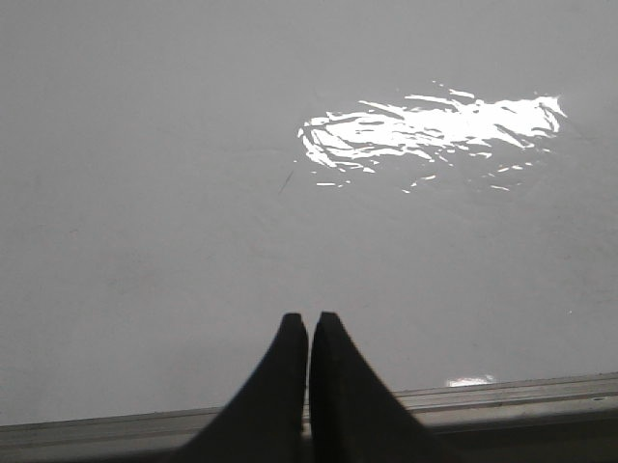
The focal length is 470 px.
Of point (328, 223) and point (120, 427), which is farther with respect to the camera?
point (328, 223)

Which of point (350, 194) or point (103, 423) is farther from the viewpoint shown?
point (350, 194)

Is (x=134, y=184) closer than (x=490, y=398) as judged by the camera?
No

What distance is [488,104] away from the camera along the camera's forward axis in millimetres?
300

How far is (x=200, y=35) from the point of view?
320mm

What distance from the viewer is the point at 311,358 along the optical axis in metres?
0.10

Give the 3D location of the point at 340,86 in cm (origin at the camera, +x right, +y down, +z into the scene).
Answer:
(2.0, -8.1, 30.5)

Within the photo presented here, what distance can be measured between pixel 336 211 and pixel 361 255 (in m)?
0.03

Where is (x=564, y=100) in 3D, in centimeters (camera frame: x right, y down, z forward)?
(15.9, -7.0, 30.1)

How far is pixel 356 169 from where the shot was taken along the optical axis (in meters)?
0.28

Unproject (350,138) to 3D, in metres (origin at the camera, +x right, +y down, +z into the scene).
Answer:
(0.025, -0.045, 0.292)

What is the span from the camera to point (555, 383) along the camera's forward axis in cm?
24.1

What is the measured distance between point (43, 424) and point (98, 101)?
18.7 cm

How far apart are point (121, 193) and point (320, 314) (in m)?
0.14

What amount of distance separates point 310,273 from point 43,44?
23.5 cm

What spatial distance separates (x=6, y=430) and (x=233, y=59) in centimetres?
24.1

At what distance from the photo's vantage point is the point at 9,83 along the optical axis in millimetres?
308

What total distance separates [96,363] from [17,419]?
0.04 m

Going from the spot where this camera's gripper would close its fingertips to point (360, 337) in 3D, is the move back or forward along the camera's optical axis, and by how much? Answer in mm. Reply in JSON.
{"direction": "forward", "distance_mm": 134}

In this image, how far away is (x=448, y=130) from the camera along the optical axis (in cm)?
29.4

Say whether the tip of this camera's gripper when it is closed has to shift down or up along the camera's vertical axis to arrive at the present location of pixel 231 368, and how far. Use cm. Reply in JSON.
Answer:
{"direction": "down", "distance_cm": 4.7}

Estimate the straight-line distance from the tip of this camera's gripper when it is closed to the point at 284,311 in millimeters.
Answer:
142

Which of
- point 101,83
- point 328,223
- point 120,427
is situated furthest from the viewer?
point 101,83

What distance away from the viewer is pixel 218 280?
0.26m

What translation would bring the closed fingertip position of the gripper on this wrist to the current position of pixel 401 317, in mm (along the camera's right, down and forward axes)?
(49, 23, 137)

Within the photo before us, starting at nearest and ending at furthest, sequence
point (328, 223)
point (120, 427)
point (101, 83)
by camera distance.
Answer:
point (120, 427) → point (328, 223) → point (101, 83)

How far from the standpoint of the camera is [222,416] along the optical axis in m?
0.07
